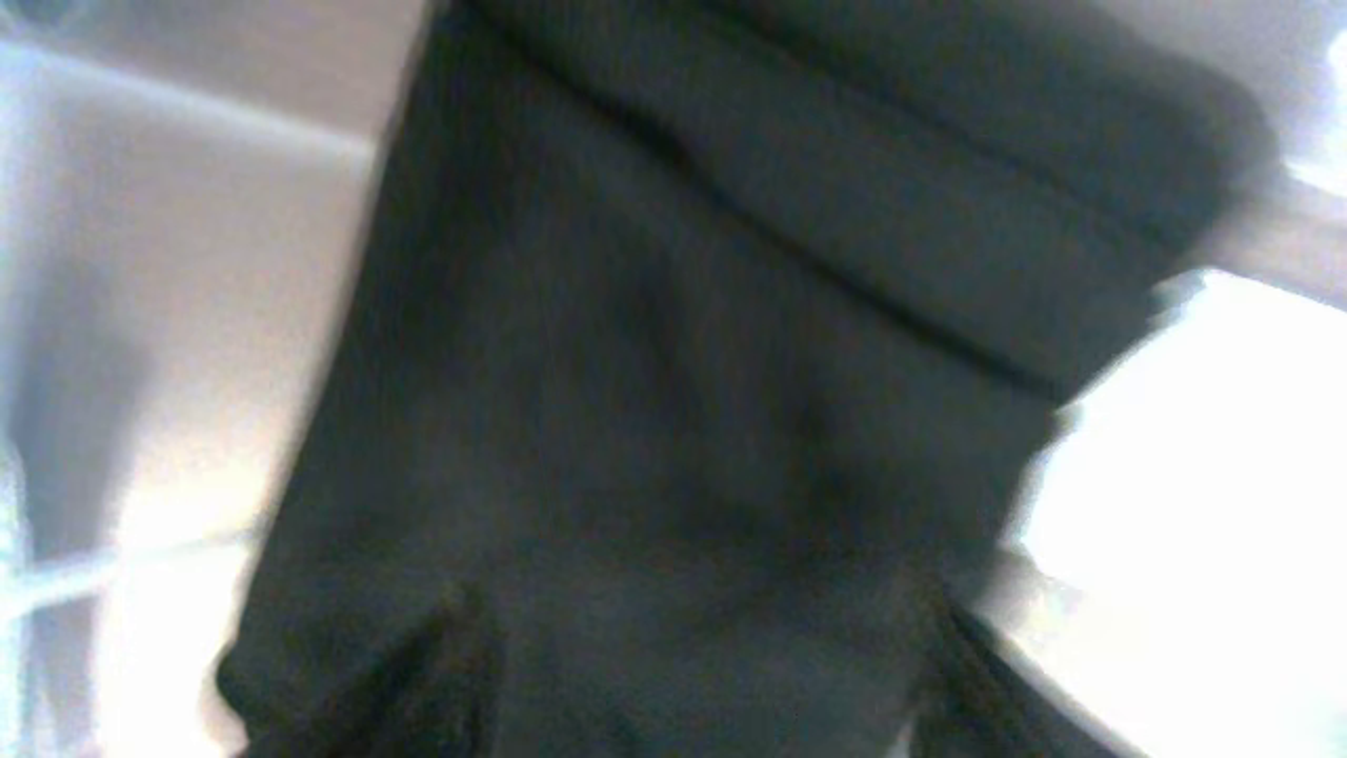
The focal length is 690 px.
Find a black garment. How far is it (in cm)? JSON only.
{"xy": [779, 232], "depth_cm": 15.4}
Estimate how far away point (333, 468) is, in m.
0.19
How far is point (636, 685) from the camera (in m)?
0.18
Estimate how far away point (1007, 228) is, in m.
0.14
